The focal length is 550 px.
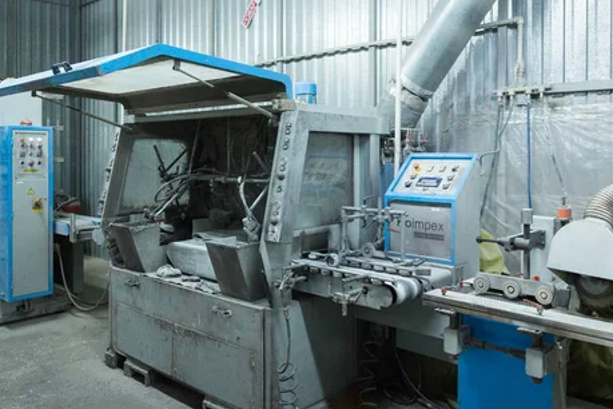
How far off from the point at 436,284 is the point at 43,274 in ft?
11.5

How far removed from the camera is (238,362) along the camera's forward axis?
8.62ft

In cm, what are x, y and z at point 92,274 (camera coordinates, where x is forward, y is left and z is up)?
(605, 232, -77)

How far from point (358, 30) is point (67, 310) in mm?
3377

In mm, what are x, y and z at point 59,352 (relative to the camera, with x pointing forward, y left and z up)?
(3810, 1697, -1015)

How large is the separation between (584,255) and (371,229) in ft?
4.59

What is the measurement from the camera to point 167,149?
145 inches

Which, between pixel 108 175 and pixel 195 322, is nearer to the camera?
pixel 195 322

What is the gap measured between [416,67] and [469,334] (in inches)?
58.4

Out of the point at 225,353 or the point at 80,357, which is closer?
the point at 225,353

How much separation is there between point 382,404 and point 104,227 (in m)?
1.96

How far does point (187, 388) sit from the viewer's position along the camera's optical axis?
3195 millimetres

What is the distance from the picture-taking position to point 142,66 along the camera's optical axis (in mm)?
2403

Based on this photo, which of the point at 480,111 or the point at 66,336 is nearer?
the point at 480,111

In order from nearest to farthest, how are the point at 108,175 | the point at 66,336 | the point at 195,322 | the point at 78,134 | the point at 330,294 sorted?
the point at 330,294 < the point at 195,322 < the point at 108,175 < the point at 66,336 < the point at 78,134

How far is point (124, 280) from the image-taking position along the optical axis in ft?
10.9

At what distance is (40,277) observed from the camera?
455 cm

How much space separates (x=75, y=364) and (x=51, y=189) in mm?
1699

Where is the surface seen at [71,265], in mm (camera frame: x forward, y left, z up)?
(5013, 2116, -549)

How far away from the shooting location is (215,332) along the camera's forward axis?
108 inches

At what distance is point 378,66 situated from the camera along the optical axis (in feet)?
12.2

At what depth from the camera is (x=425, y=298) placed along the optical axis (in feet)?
6.57

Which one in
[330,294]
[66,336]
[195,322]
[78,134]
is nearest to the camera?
[330,294]
